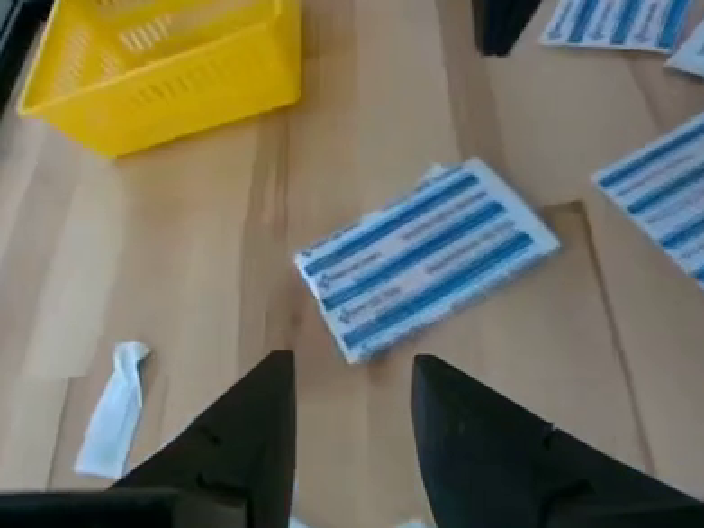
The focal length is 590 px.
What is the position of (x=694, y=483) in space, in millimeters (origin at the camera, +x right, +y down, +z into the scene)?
(97, 62, 172)

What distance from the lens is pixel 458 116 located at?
26.9 centimetres

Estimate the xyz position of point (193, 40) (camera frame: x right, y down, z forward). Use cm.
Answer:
(-10.2, -14.3, 36.9)

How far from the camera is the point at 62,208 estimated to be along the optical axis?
0.329m

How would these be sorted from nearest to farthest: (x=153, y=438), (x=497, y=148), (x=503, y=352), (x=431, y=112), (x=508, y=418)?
(x=508, y=418), (x=503, y=352), (x=153, y=438), (x=497, y=148), (x=431, y=112)

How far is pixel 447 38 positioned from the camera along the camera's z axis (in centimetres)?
29.7

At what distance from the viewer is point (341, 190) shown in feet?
0.881

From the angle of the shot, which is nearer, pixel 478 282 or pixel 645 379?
pixel 645 379

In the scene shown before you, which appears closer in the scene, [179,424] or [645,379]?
[645,379]

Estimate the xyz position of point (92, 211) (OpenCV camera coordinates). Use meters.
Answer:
(-0.147, -0.030, 0.318)

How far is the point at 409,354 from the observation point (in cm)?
21.7

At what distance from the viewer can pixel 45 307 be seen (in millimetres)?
291

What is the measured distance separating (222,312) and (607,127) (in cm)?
17.6

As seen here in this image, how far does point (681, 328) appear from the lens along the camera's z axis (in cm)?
19.4

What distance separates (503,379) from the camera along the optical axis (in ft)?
0.665

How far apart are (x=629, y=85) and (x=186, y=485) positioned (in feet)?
0.817

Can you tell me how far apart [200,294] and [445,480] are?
194 millimetres

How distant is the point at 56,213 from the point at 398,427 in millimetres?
241

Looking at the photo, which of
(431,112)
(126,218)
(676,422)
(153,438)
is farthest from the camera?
(126,218)

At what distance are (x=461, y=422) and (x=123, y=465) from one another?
0.633 ft

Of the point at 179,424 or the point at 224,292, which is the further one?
the point at 224,292

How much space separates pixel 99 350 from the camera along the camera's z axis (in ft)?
0.869

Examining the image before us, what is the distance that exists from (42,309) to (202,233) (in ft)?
0.316
